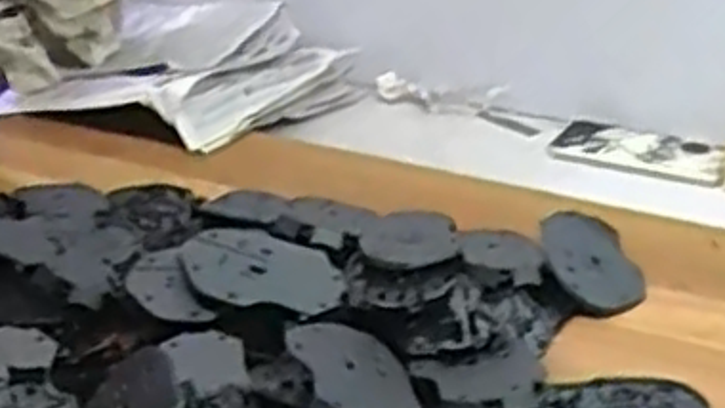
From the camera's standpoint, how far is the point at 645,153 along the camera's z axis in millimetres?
1089

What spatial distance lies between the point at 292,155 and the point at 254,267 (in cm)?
29.4

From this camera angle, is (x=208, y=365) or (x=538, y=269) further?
(x=538, y=269)

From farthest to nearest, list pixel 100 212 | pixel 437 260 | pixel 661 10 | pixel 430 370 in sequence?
pixel 661 10 > pixel 100 212 > pixel 437 260 > pixel 430 370

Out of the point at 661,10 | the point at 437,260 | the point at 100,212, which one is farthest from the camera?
the point at 661,10

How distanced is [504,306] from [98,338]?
27.0cm

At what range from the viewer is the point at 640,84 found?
1528 millimetres

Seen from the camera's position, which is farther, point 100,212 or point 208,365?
point 100,212

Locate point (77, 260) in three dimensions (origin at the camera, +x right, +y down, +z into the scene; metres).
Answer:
(-0.198, 0.039, 0.791)

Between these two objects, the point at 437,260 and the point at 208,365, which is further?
the point at 437,260

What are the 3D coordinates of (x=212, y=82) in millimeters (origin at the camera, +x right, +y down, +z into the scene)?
(-145, -117, 1107)

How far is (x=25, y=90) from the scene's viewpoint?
46.89 inches

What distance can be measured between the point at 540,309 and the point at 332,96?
50.7 cm

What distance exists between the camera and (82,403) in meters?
0.689

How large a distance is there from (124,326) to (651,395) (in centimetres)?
33.8

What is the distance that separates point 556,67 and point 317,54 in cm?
44.9

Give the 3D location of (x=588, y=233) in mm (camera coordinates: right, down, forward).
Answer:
(174, 23, 863)

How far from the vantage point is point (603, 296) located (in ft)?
2.626

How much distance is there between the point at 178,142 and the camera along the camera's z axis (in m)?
1.062

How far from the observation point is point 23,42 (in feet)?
3.861

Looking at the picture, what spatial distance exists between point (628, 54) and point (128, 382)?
1017mm

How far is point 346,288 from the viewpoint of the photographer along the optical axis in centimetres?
75.7

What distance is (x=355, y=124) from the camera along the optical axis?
1224 millimetres
